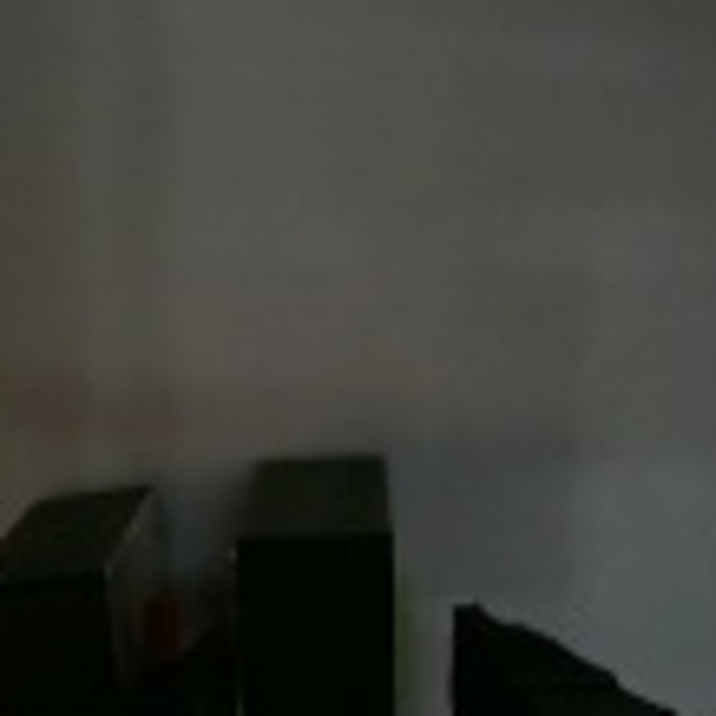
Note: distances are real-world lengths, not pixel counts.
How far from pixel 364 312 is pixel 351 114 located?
22mm

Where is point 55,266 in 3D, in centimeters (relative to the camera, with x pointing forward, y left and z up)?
(15.8, 4.6, 1.1)

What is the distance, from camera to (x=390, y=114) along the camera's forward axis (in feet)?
0.51

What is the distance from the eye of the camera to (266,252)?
0.520ft

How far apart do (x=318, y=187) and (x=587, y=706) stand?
75 mm

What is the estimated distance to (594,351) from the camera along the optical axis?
16.2 centimetres

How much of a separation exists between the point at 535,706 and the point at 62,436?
3.39 inches

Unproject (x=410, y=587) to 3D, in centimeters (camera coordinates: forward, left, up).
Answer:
(16.6, -0.9, -2.8)

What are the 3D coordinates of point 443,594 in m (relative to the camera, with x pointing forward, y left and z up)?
(0.166, -0.014, -0.029)

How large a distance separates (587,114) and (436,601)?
0.06 metres

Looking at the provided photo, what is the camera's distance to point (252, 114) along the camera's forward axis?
0.16 meters

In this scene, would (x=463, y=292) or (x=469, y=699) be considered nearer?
(x=469, y=699)

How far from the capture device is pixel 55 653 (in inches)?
5.17

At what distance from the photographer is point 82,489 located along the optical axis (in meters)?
0.16

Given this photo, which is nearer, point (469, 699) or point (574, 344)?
point (469, 699)

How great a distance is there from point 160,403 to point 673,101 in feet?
0.27

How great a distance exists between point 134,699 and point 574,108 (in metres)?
0.09

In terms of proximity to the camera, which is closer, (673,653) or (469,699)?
(469,699)

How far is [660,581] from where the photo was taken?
0.17 m

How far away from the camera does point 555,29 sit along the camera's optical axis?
6.13 inches

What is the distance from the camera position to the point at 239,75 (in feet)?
0.51
